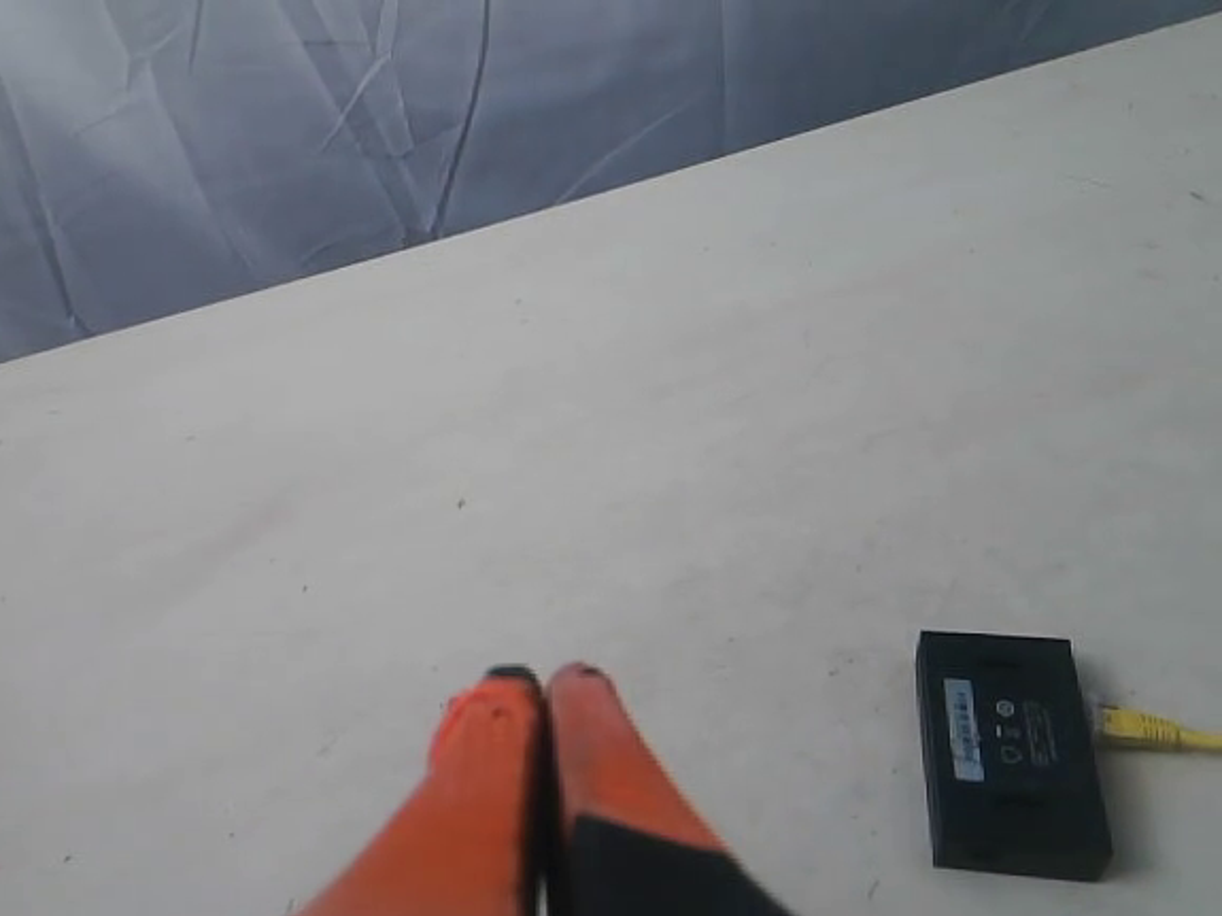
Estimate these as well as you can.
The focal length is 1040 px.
**Question:** From this photo, how wide is the box located at (1012,751)?
**Answer:** Approximately 5.7 cm

**Question:** How long is the box located at (1012,751)?
**Answer:** Approximately 8.4 cm

**Question:** What distance is the box located at (1012,751) from the camera at?
**Answer:** Approximately 36.5 cm

